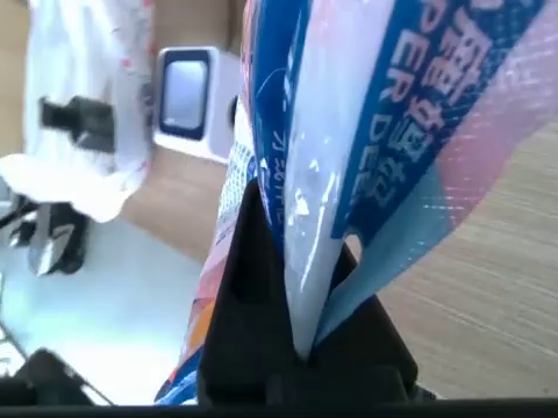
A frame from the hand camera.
Looking at the surface at <134, 201> and the surface at <206, 57>, the one further back is the surface at <134, 201>.
Of the two, the surface at <62, 343> and the surface at <204, 220>, the farther is the surface at <62, 343>.
The distance from the surface at <140, 100> to the surface at <134, 201> is 15.3 cm.
distance from the surface at <62, 343> to the surface at <206, 57> is roughly 222.3 cm
The distance from the camera to the surface at <140, 100> comes out to 47.8 cm.
